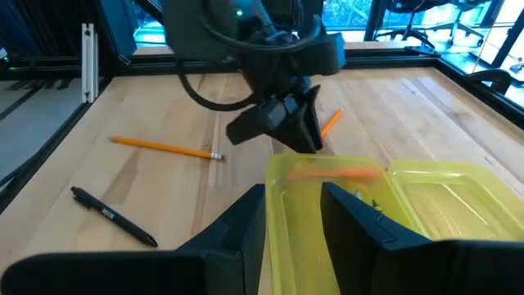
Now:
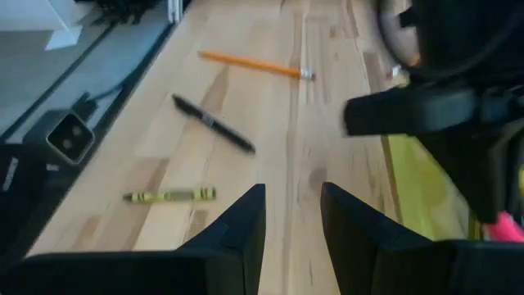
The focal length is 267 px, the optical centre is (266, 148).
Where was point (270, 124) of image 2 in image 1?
[176, 214]
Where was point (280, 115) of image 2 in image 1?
[187, 203]
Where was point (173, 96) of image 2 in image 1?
[72, 189]
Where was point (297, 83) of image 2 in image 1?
[208, 165]
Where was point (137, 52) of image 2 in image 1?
[38, 137]
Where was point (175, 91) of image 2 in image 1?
[75, 184]
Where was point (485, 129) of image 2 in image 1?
moved
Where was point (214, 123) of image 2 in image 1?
[114, 218]
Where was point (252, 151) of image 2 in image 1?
[154, 246]
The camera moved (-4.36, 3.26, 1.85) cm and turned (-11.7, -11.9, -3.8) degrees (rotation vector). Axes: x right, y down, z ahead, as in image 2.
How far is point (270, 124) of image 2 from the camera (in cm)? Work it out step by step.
Same point in image 1: (176, 214)
Lens distortion: small
Without the rotation = (176, 214) rotated by (11.7, 11.9, 3.8) degrees = (234, 152)
Shift in x = 234 − 270 = -36 px
Pixels from centre = 234 − 266 = -32 px
Depth = (focal length × move right − pixels from centre × move ahead) ÷ shift = (267 × (-4.36) − (-32) × 1.85) ÷ (-36) = (-1164.12 − (-59.2)) ÷ (-36) = -1104.92 ÷ (-36) = 30.7 cm
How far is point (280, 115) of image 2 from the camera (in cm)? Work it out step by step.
Same point in image 1: (187, 203)
Lens distortion: small
Without the rotation = (187, 203) rotated by (11.7, 11.9, 3.8) degrees = (244, 143)
Shift in x = 244 − 280 = -36 px
Pixels from centre = 244 − 266 = -22 px
Depth = (focal length × move right − pixels from centre × move ahead) ÷ shift = (267 × (-4.36) − (-22) × 1.85) ÷ (-36) = (-1164.12 − (-40.7)) ÷ (-36) = -1123.42 ÷ (-36) = 31.2 cm
